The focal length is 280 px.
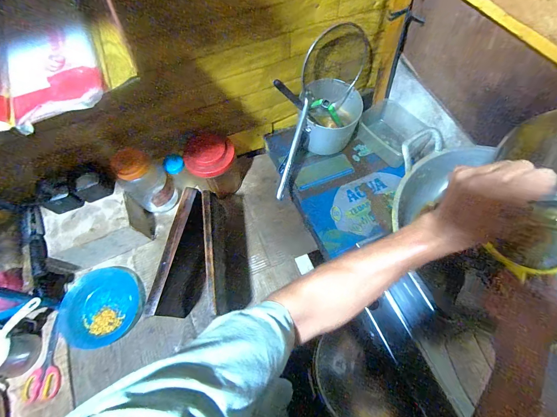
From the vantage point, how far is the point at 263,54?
716 mm

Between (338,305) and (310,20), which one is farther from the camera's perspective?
(310,20)

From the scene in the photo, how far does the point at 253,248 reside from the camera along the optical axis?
2.754ft

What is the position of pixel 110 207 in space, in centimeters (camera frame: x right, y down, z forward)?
(-46.0, -0.3, 78.2)

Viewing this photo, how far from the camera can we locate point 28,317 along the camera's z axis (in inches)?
29.08

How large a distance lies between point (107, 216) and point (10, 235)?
0.292 meters

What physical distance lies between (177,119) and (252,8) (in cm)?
33.5

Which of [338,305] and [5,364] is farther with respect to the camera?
[5,364]

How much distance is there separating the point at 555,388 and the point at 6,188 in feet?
4.066

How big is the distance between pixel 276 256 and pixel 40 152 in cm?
65.9

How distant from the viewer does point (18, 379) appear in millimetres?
713

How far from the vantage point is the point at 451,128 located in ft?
2.425

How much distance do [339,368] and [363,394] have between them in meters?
0.086

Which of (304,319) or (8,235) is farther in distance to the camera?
(8,235)

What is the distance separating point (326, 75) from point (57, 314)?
1015 mm

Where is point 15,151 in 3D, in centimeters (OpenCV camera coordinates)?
(-60.7, -13.3, 66.4)

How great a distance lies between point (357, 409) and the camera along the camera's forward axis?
74.0 centimetres

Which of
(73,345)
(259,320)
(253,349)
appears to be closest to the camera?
(253,349)

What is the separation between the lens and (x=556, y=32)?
0.442 m

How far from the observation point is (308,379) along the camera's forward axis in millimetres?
820

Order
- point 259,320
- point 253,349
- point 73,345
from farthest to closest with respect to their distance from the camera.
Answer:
1. point 73,345
2. point 259,320
3. point 253,349

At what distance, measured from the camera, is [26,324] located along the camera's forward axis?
731mm

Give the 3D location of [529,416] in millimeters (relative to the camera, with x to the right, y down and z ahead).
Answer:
(480, 397, 518)
